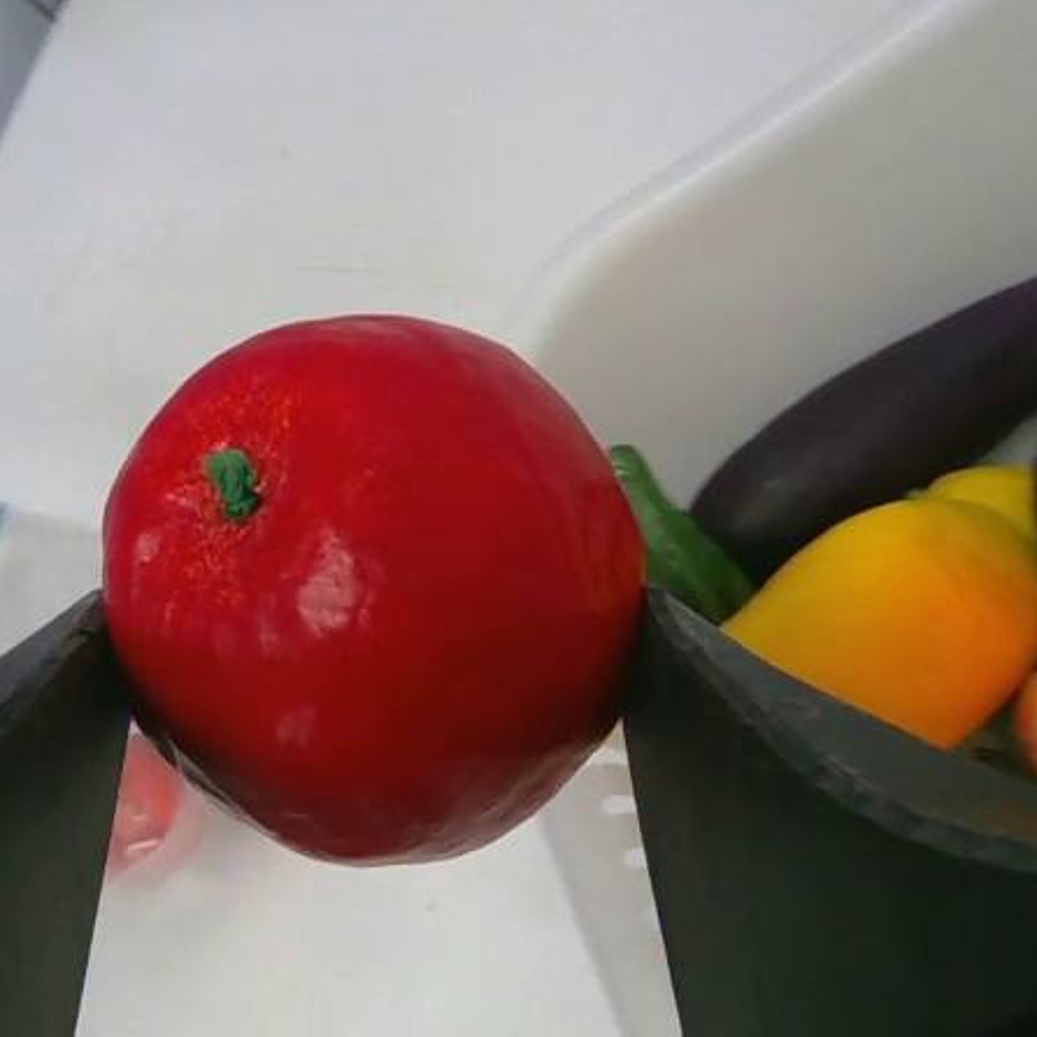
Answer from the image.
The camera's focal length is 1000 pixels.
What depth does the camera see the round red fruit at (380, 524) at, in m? about 0.11 m
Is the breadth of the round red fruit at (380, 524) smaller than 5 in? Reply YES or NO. YES
